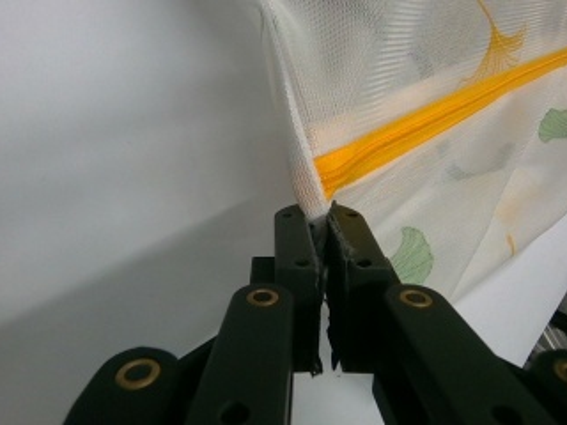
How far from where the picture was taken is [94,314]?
102mm

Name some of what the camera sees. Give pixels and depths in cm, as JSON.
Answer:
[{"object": "zipper", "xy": [438, 110], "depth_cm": 19.9}]

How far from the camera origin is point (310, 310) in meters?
0.077

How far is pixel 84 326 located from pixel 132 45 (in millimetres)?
96

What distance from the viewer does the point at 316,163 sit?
5.82 inches

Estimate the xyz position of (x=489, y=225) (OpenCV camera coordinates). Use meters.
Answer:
(0.105, 0.007, 0.194)

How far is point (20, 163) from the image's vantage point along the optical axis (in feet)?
0.348

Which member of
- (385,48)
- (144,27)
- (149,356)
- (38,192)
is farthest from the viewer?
(385,48)

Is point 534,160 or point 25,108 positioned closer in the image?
point 25,108

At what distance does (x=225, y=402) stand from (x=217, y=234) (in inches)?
3.15

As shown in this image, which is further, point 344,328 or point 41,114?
point 41,114

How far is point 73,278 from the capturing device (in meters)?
0.102

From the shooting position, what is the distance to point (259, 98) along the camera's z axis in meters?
0.150

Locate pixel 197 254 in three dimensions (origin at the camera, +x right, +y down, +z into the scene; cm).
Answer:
(-2.7, 1.3, 12.0)

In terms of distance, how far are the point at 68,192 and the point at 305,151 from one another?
2.81 inches

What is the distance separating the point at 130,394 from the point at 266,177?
0.295 feet

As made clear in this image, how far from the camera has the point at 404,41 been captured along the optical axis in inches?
7.53

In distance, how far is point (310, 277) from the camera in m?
0.077
